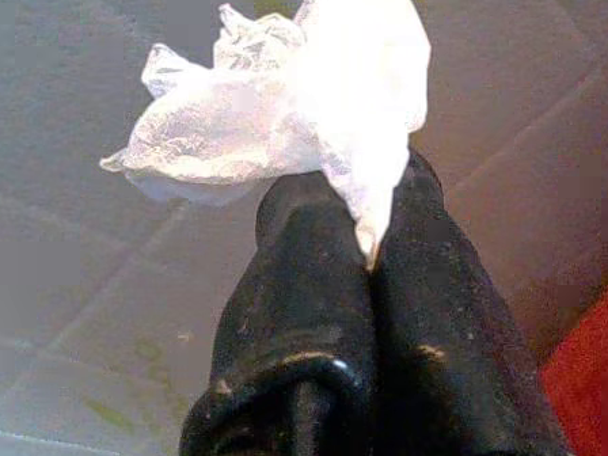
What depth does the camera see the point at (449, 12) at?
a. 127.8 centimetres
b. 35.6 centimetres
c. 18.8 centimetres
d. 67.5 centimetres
c.
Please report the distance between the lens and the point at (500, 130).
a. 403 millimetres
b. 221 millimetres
b.
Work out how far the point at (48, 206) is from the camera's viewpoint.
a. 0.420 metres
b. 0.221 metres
b.
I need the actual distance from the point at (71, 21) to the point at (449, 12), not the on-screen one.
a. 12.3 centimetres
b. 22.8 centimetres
a.
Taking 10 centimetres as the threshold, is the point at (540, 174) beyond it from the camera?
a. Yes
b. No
a.
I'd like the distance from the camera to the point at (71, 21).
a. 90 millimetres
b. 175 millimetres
b.
